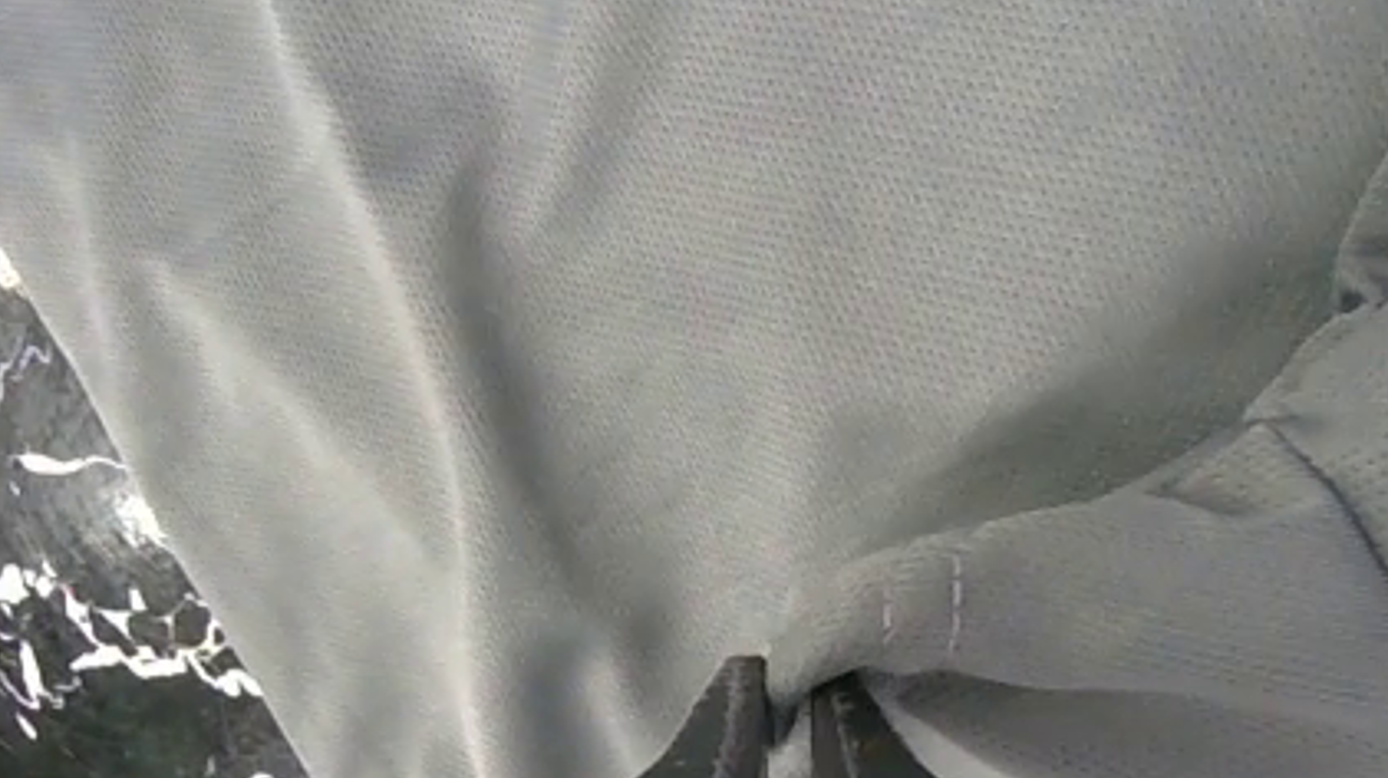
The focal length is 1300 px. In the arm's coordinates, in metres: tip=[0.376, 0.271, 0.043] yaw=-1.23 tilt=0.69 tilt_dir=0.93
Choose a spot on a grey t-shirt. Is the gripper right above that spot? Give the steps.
Grey t-shirt: at (723, 212)
Going straight down, the gripper lands at: (785, 689)
Offset right in the image ≈ -0.024 m
Offset up in the image ≈ 0.051 m
Image right, in the arm's axes = (cos(yaw), sin(yaw)) = (cos(-1.23), sin(-1.23)) = (0.334, -0.942)
Image up, in the arm's axes = (-sin(yaw), cos(yaw)) = (0.942, 0.334)
Move = offset right × image right + offset up × image up = -0.024 × (0.334, -0.942) + 0.051 × (0.942, 0.334) = (0.040, 0.040) m
Target = tip + move = (0.376, 0.271) + (0.040, 0.040) = (0.416, 0.311) m
Distance to move = √(0.040² + 0.040²) = 0.057 m
Lined up (within 0.02 m)? 0.057 ≥ 0.02, so no
